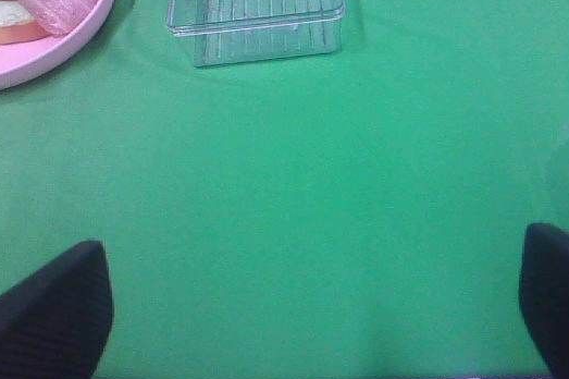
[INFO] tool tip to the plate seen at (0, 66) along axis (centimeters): 34
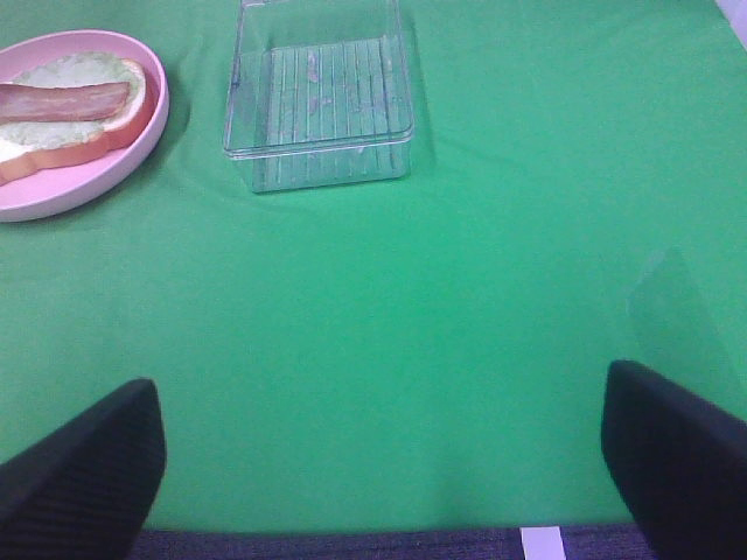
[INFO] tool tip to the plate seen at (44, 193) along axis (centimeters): 34
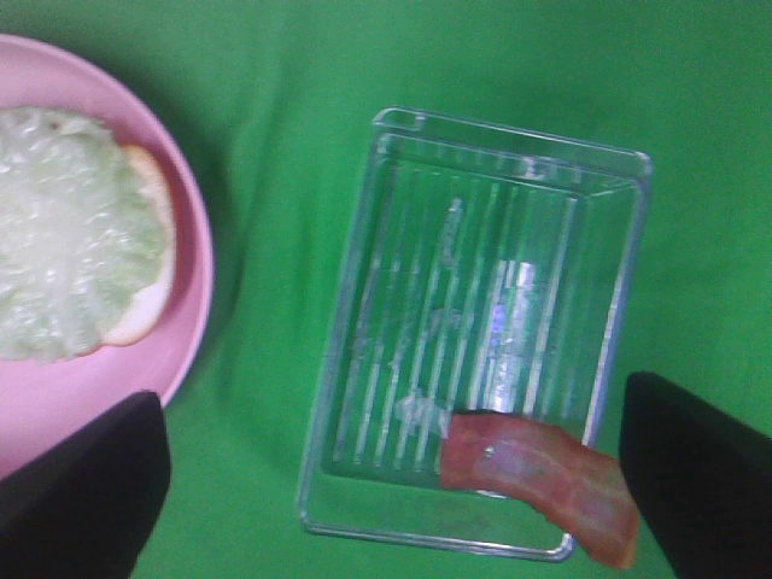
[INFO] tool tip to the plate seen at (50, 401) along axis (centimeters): 16
